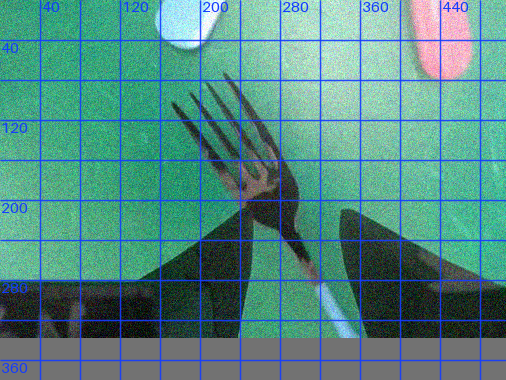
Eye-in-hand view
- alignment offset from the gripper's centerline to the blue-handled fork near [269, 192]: 10 mm left; 4 mm up
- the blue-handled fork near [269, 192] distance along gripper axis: 19 mm
